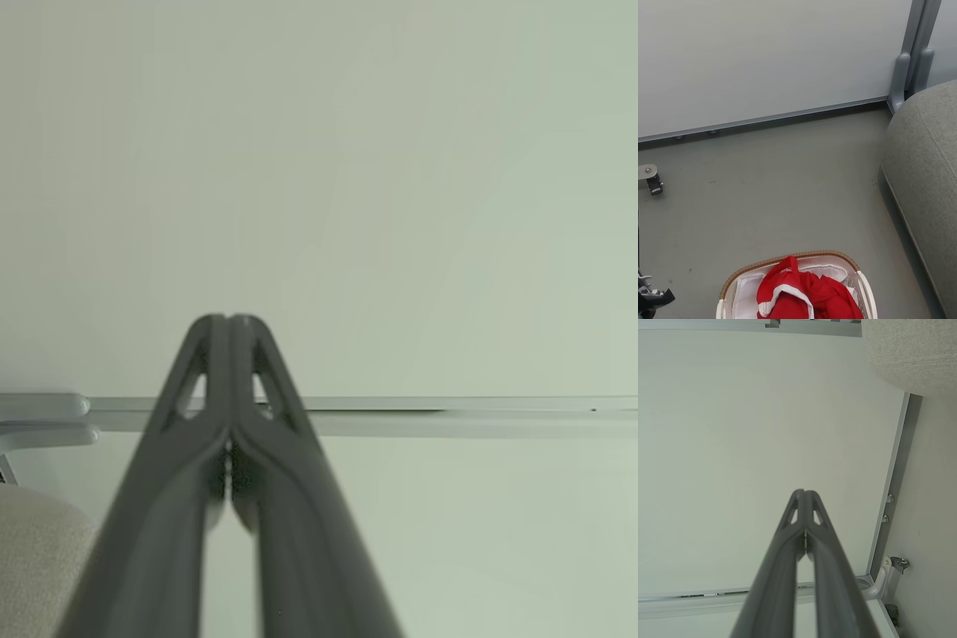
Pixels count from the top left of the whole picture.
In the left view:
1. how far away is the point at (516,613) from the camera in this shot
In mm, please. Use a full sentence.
Along the camera's viewing axis, the point at (516,613) is 1292 mm out.
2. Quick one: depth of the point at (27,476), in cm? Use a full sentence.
The z-distance from the camera to the point at (27,476) is 99.1 cm.
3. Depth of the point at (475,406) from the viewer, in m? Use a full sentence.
In this image, the depth of the point at (475,406) is roughly 0.948 m.
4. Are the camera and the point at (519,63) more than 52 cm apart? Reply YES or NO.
YES
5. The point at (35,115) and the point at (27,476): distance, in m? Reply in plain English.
Straight-line distance, the point at (35,115) to the point at (27,476): 0.610 m.
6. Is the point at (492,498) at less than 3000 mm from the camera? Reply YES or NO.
YES
